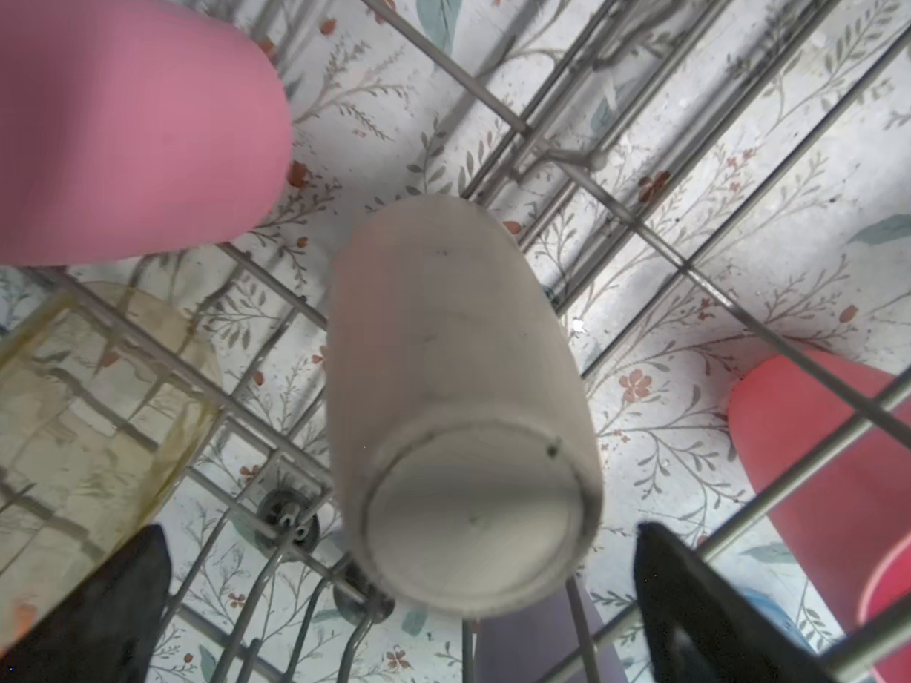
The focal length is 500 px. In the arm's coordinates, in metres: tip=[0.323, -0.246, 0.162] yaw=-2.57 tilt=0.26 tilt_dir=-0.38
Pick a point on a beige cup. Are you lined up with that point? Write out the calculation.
Beige cup: at (466, 466)
Where the gripper would land: (399, 539)
Offset right in the picture ≈ 0.013 m
Offset up in the picture ≈ 0.016 m
Picture right, in the arm's axes = (cos(yaw), sin(yaw)) = (cos(-2.57), sin(-2.57)) = (-0.841, -0.541)
Picture up, in the arm's axes = (-sin(yaw), cos(yaw)) = (0.541, -0.841)
Move = offset right × picture right + offset up × picture up = 0.013 × (-0.841, -0.541) + 0.016 × (0.541, -0.841) = (-0.002, -0.020) m
New position = tip + move = (0.323, -0.246) + (-0.002, -0.020) = (0.321, -0.266) m
Length of the move = √((-0.002)² + (-0.020)²) = 0.02010 m
Lined up (within 0.02 m)? 0.02010 ≥ 0.02, so no
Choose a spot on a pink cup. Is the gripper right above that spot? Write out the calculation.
Pink cup: at (16, 114)
Where the gripper would land: (399, 539)
Offset right in the picture ≈ -0.073 m
Offset up in the picture ≈ 0.075 m
Picture right, in the arm's axes = (cos(yaw), sin(yaw)) = (cos(-2.57), sin(-2.57)) = (-0.841, -0.541)
Picture up, in the arm's axes = (-sin(yaw), cos(yaw)) = (0.541, -0.841)
Move = offset right × picture right + offset up × picture up = -0.073 × (-0.841, -0.541) + 0.075 × (0.541, -0.841) = (0.102, -0.024) m
New position = tip + move = (0.323, -0.246) + (0.102, -0.024) = (0.425, -0.270) m
Length of the move = √(0.102² + (-0.024)²) = 0.105 m
Lined up (within 0.02 m)? 0.105 ≥ 0.02, so no
